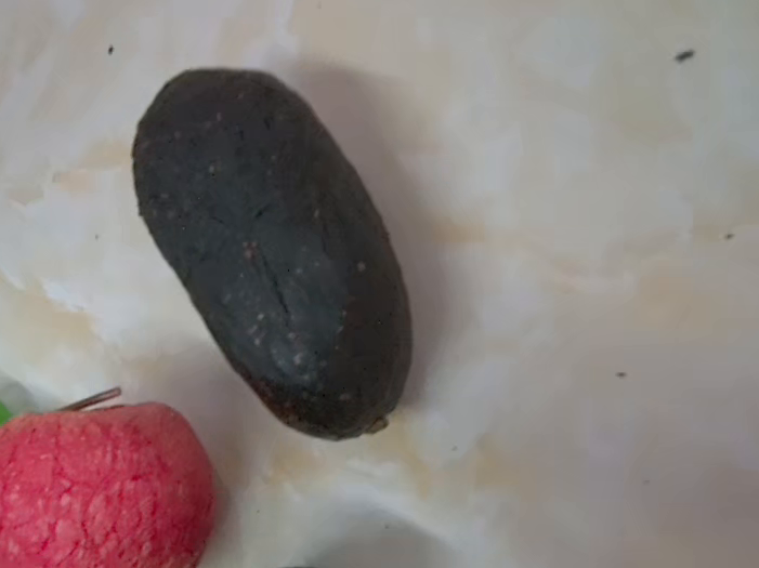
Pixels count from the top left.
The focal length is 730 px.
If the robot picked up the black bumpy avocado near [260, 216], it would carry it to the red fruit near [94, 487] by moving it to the left in the frame.
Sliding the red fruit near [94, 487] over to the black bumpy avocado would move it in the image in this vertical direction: up.
